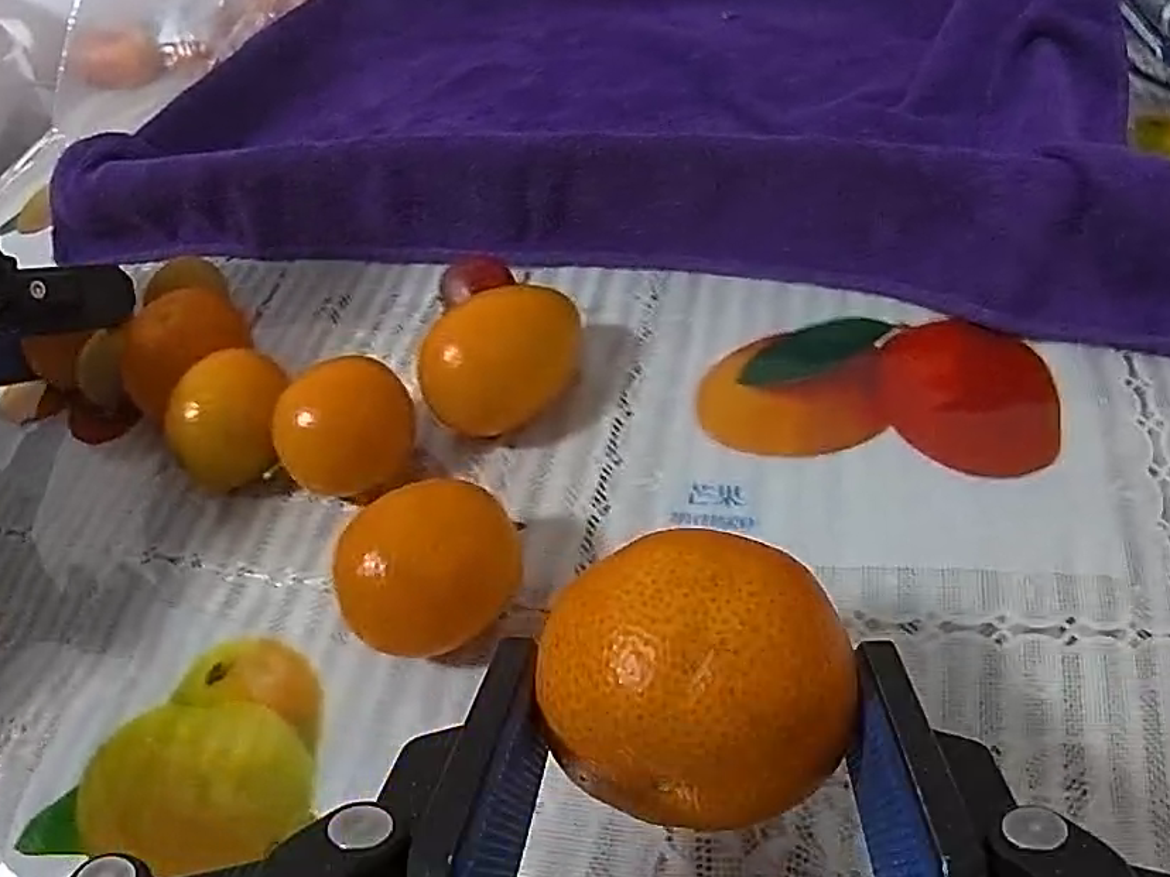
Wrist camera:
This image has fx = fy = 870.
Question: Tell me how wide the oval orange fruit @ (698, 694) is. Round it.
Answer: Probably around 0.04 meters.

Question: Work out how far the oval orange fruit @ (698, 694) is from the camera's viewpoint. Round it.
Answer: It's about 0.10 meters away.

